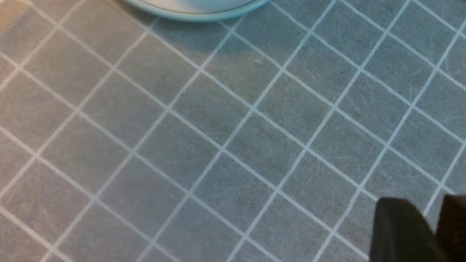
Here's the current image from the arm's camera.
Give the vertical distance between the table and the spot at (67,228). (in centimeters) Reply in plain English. Relative to the table, the height of the spot at (67,228) is 0.0 centimeters.
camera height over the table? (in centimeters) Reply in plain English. The lens's height over the table is 33.6 centimeters.
